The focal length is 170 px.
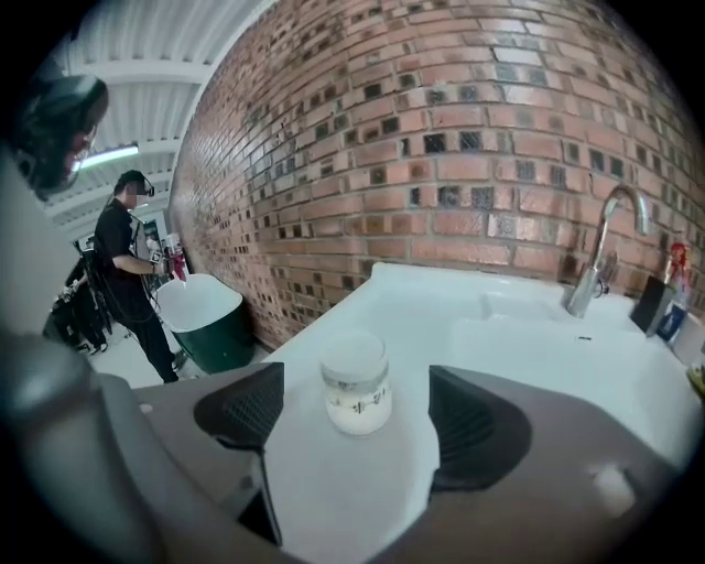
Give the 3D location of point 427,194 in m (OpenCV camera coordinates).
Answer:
(0.171, -0.202, 0.339)

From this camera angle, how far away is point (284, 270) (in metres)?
0.730

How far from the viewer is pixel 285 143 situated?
0.475m

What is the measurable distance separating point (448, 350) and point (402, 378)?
0.101 m

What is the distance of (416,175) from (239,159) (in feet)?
2.903

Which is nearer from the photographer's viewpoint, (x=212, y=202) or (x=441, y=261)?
(x=441, y=261)

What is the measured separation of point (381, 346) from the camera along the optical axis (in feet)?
0.417

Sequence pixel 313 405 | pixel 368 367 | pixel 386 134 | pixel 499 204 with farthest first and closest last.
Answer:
1. pixel 386 134
2. pixel 499 204
3. pixel 313 405
4. pixel 368 367

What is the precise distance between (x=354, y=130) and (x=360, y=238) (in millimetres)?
304

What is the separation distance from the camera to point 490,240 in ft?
0.993

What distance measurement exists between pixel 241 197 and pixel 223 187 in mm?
300

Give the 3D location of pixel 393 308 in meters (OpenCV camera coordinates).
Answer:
(0.082, 0.055, 0.331)

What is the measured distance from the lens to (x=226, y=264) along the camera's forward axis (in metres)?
1.167

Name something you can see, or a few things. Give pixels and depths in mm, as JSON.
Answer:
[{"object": "cup", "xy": [356, 383], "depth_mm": 111}]

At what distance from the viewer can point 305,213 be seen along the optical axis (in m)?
0.545

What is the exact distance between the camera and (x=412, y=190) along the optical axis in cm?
35.2

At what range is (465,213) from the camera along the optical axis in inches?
12.27

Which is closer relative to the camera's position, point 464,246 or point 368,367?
point 368,367
